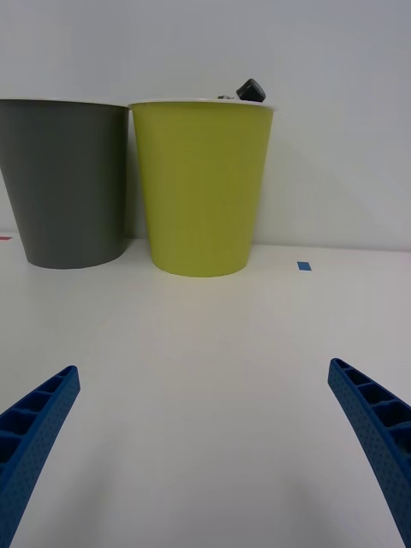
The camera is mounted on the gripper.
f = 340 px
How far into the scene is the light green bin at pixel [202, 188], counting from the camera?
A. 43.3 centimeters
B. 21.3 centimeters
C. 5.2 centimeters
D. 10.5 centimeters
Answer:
A.
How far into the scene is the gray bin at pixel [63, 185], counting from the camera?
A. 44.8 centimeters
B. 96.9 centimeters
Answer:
A.
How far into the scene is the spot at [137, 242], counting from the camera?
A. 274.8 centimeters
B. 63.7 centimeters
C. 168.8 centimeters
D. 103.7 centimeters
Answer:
B.
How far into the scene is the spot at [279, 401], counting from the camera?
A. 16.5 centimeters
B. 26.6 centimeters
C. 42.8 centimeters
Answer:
B.
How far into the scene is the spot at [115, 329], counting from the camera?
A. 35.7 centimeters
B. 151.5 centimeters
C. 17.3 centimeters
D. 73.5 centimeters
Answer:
A.
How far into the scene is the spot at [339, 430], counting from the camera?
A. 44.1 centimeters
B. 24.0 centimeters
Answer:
B.
